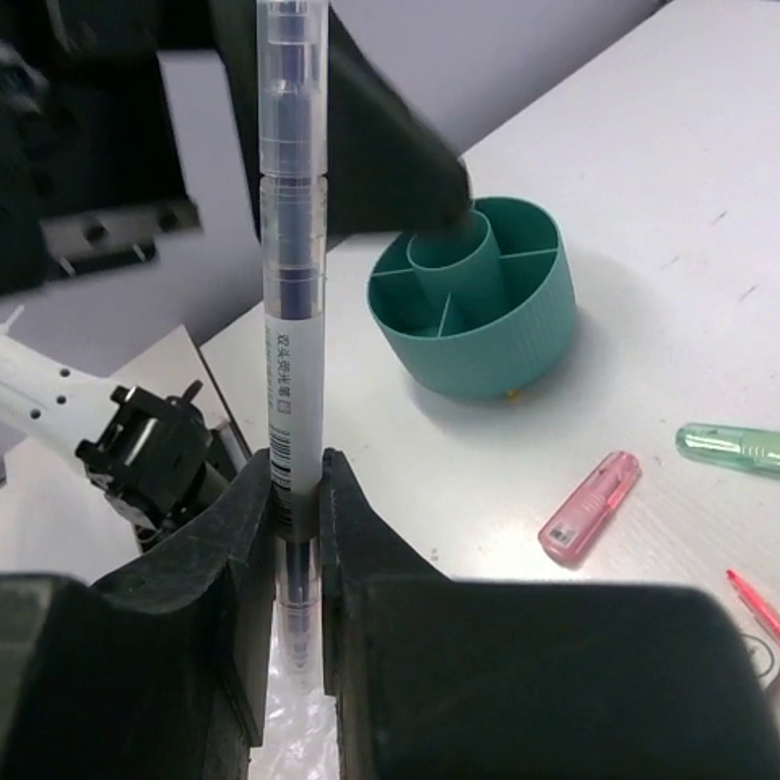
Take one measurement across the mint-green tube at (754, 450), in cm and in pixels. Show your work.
Actual span ≈ 2.7 cm
Edge pixels: (750, 473), (759, 430)
Span in pixels = √((759 − 750)² + (473 − 430)²) = 44 px
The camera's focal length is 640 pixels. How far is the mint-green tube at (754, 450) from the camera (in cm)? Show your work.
Distance = focal length × actual span ÷ span in pixels = 640 × 2.7 ÷ 44 = 39.3 cm
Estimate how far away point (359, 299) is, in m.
0.656
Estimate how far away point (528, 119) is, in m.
0.715
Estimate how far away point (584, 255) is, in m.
0.552
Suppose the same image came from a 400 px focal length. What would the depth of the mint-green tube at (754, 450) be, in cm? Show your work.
Distance = focal length × actual span ÷ span in pixels = 400 × 2.7 ÷ 44 = 24.5 cm
